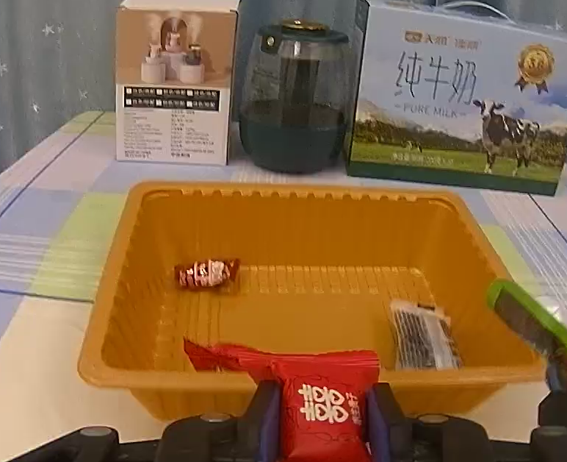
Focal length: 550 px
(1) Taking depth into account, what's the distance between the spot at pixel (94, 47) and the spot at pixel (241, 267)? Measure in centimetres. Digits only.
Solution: 54.0
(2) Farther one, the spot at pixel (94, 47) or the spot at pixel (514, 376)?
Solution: spot at pixel (94, 47)
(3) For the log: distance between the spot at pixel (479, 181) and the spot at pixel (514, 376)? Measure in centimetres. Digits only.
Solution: 40.3
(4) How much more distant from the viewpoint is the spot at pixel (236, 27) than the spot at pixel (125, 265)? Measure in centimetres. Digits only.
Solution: 22.2
